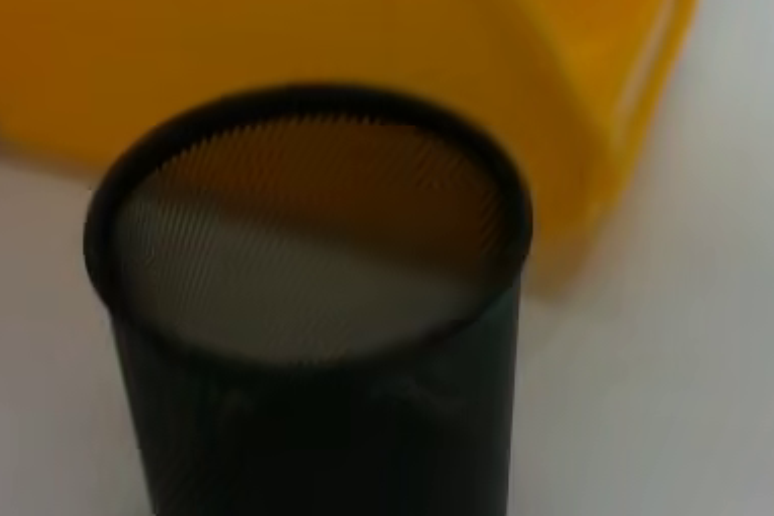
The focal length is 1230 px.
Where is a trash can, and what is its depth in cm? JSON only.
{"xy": [306, 249], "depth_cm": 28.3}
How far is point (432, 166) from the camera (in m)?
0.26
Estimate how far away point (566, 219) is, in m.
0.33
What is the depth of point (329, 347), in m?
0.30
